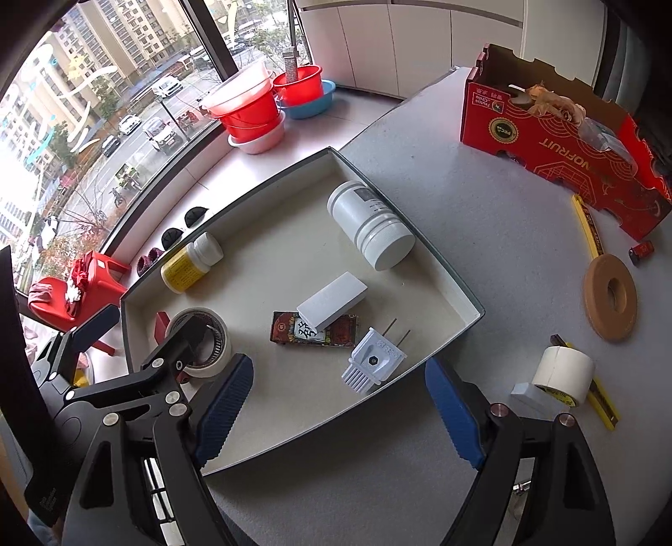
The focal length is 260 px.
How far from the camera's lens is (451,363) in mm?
173

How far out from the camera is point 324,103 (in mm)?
1173

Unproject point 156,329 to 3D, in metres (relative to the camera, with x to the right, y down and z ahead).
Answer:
(-0.182, 0.042, 0.209)

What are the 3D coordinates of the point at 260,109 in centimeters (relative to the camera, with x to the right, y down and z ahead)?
(-36.7, -83.2, 96.4)

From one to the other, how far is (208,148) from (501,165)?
1.442 meters

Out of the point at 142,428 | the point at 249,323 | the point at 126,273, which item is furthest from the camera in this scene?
the point at 126,273

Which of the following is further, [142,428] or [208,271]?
[208,271]

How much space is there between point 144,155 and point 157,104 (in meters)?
0.374

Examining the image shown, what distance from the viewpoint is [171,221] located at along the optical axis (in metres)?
1.146

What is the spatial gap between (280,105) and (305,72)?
25.6cm

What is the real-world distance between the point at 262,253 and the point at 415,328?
0.150 m

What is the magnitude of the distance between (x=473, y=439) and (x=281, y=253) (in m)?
0.207

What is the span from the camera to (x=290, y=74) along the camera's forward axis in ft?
3.356

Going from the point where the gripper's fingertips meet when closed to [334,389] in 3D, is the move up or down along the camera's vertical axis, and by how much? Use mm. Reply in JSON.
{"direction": "down", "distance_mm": 38}

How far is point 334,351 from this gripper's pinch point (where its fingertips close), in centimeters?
6.1

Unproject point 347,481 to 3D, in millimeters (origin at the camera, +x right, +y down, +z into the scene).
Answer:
(7, 145, 153)

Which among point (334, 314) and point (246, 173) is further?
point (246, 173)

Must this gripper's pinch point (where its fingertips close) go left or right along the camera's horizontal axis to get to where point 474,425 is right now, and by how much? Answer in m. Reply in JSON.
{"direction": "right", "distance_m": 0.042}

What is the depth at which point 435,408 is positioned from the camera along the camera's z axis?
16.3cm

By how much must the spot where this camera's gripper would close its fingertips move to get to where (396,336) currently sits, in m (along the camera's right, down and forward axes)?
(0.041, -0.001, 0.056)

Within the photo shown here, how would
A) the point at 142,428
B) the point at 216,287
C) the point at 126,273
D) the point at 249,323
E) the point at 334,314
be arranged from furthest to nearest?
the point at 126,273 → the point at 216,287 → the point at 249,323 → the point at 334,314 → the point at 142,428

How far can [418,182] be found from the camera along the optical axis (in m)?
0.239

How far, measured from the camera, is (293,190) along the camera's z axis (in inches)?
9.76

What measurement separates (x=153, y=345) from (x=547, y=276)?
0.398m

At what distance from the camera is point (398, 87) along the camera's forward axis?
1011 mm

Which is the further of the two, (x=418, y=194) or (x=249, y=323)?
(x=418, y=194)

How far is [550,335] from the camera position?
0.523ft
